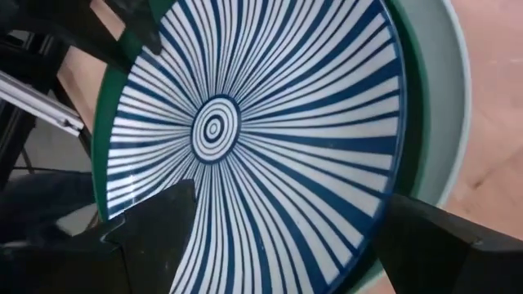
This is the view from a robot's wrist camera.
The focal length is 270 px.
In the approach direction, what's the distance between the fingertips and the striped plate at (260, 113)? ~0.071 meters
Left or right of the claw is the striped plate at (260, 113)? left
